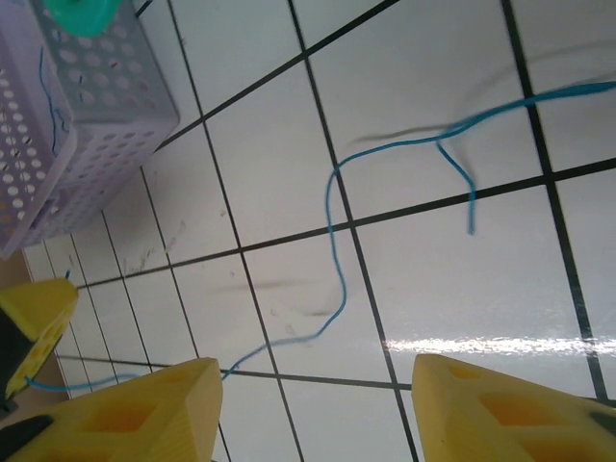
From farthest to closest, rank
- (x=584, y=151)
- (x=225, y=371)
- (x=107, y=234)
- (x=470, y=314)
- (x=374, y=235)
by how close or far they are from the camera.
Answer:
(x=107, y=234)
(x=225, y=371)
(x=374, y=235)
(x=470, y=314)
(x=584, y=151)

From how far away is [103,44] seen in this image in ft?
0.853

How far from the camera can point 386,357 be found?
225mm

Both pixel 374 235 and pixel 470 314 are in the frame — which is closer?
pixel 470 314

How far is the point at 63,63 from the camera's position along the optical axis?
230mm

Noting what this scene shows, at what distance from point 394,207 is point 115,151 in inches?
8.25

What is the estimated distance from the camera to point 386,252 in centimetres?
21.1

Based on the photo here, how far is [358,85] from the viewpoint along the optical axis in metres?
0.200

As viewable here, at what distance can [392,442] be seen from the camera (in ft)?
0.775

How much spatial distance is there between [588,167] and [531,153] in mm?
21

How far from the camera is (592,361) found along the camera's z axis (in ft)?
0.532

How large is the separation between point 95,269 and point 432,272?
40.3 centimetres

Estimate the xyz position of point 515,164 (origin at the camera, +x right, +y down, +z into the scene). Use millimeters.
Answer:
(90, -31, 164)

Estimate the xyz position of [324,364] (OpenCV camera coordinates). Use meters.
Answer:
(0.012, 0.087, 0.257)

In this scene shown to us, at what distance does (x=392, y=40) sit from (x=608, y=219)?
0.404 ft

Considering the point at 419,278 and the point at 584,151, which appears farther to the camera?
the point at 419,278

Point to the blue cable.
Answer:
[332,242]

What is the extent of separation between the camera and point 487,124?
0.548ft
